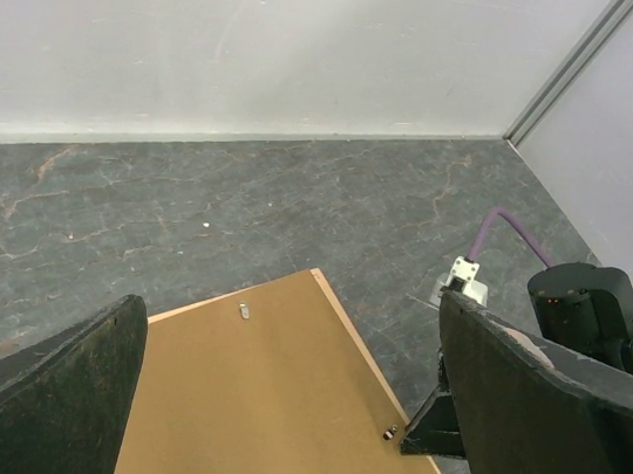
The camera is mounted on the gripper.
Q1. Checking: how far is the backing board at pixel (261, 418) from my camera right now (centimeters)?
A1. 49.3cm.

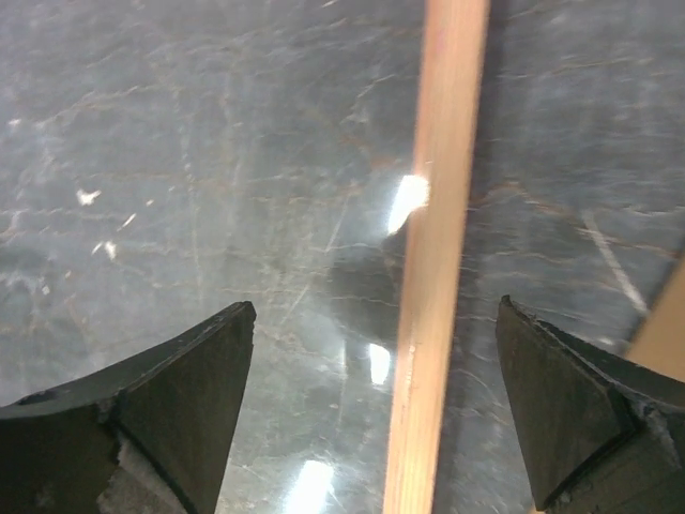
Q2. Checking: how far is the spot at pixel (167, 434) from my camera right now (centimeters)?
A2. 9.1cm.

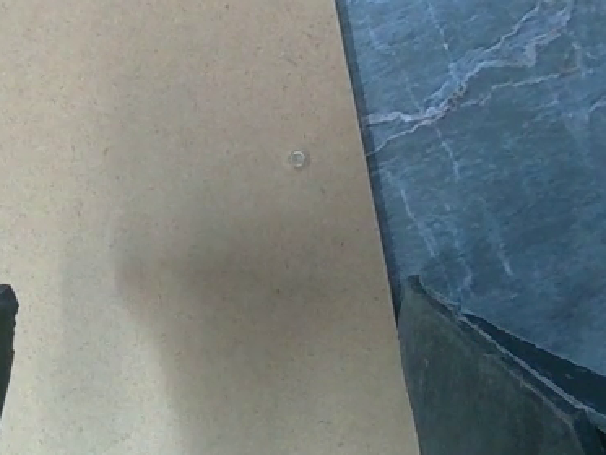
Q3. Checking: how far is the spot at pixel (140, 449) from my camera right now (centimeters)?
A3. 17.8cm.

